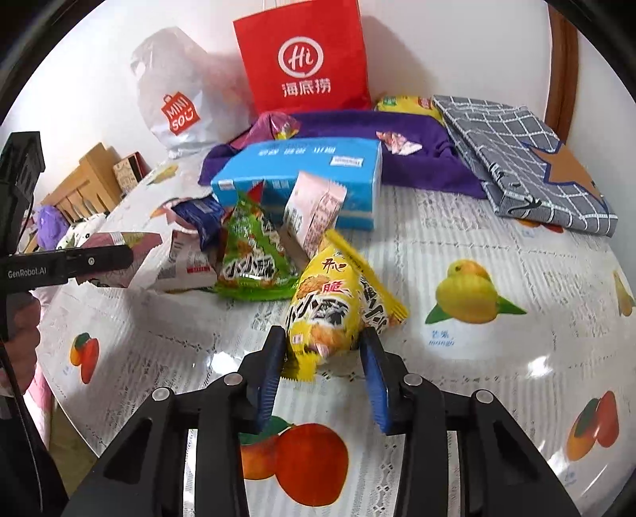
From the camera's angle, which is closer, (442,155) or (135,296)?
(135,296)

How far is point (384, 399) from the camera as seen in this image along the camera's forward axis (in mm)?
71

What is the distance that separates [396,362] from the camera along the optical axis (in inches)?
3.50

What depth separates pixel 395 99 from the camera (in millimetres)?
376

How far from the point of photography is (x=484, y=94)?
13.72 inches

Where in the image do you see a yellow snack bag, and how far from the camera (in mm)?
(338,306), 105 mm

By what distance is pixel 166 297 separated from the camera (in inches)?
7.43

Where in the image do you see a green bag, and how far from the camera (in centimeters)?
(251, 255), 17.0 centimeters

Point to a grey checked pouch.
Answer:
(521,159)

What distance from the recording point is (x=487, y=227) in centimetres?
20.0

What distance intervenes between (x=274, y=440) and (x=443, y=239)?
0.665ft

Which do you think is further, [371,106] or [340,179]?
[371,106]

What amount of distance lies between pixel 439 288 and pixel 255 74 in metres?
0.48

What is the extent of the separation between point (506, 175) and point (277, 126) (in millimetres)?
308

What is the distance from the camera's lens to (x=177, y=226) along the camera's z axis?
267 mm

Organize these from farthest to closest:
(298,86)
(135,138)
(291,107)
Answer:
(135,138), (291,107), (298,86)

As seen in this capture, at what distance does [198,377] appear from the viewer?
5.67 inches

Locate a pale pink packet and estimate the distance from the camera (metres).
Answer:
(314,211), 0.169 metres

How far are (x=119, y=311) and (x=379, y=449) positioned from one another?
264 millimetres

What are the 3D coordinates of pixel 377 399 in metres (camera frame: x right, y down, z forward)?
(0.019, 0.045, 0.077)

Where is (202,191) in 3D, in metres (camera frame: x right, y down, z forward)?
(-0.176, -0.117, 0.317)
